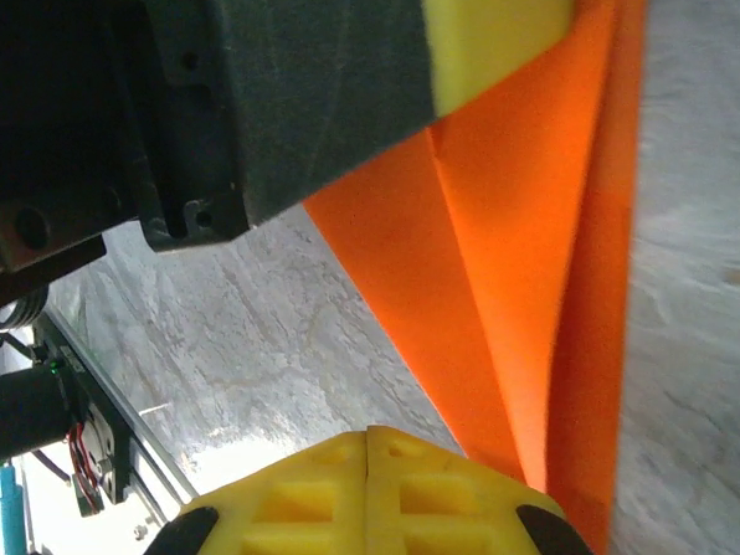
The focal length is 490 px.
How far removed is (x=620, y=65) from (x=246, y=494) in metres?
0.10

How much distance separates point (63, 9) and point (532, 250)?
0.09m

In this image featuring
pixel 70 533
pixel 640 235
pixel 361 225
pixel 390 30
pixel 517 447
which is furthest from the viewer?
pixel 70 533

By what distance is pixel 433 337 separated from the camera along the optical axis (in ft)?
0.43

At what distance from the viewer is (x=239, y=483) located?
7.1cm

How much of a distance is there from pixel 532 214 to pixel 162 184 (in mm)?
74

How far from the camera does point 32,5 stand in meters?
0.06

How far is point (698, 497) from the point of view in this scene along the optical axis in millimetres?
93

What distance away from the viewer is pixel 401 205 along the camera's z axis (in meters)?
0.13

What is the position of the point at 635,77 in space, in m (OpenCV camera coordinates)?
(0.049, -0.037, 0.089)

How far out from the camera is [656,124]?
0.289 feet

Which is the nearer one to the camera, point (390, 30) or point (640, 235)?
point (390, 30)

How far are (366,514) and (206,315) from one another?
0.17 meters

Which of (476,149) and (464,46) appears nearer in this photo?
(464,46)

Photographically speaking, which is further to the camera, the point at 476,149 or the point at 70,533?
the point at 70,533

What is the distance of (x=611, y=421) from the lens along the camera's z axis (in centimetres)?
10.2

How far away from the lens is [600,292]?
99mm

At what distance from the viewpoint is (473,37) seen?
0.07 meters

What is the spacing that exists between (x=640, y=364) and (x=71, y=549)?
606 mm

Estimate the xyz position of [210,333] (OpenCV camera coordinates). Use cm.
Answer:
(-7.3, 2.5, 21.9)

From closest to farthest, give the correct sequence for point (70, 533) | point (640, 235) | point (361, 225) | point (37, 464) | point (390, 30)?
point (390, 30) → point (640, 235) → point (361, 225) → point (70, 533) → point (37, 464)

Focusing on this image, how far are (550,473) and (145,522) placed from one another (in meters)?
0.31

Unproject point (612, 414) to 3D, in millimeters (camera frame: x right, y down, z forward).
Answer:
(50, 28, 101)
